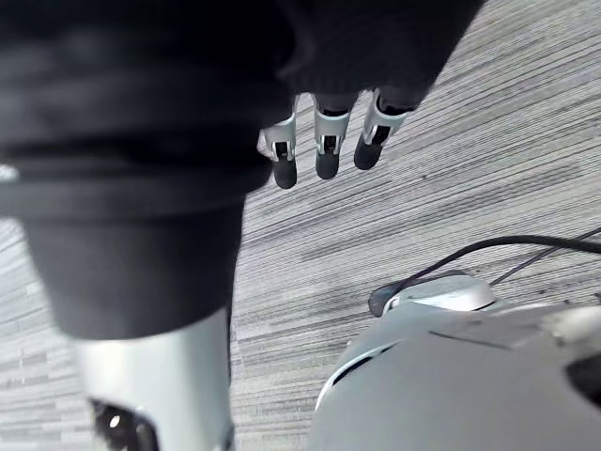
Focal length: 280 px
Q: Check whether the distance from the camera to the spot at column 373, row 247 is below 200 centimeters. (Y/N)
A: Y
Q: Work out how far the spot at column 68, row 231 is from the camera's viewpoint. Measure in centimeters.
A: 6.9
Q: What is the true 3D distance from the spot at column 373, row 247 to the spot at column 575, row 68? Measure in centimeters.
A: 54.1
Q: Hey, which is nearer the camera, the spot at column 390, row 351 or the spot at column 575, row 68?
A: spot at column 390, row 351
